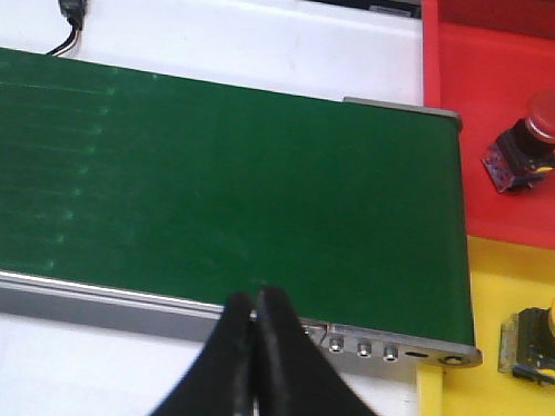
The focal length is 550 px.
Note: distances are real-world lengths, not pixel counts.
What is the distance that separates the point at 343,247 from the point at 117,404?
0.16 m

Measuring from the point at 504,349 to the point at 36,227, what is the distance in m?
0.29

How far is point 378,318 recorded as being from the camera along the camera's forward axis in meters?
0.29

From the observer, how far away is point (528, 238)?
1.205 ft

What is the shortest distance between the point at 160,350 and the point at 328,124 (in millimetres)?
175

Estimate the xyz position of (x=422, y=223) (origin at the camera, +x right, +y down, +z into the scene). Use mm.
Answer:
(83, 8, 321)

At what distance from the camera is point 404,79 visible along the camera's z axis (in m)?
0.47

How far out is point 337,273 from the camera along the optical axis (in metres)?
0.30

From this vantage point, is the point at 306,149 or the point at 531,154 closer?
the point at 306,149

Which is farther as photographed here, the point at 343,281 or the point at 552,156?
the point at 552,156

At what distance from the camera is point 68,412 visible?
31.4 cm

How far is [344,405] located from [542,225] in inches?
15.08

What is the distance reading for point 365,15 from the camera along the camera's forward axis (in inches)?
19.74

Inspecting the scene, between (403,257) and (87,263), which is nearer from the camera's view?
(87,263)

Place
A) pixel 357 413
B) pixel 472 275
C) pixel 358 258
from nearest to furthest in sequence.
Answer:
pixel 357 413, pixel 358 258, pixel 472 275

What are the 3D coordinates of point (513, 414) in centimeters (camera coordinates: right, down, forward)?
(14.0, 12.3, 34.2)

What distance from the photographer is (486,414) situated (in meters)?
0.34

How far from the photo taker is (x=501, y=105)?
1.523 ft

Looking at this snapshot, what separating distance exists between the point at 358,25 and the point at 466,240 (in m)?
0.26

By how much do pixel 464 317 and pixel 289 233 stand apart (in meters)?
0.10

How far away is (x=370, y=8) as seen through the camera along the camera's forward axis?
0.51 m

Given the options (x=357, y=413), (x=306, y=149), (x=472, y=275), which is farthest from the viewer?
(x=472, y=275)

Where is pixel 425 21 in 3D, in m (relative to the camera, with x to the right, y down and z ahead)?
(0.124, -0.156, 0.461)
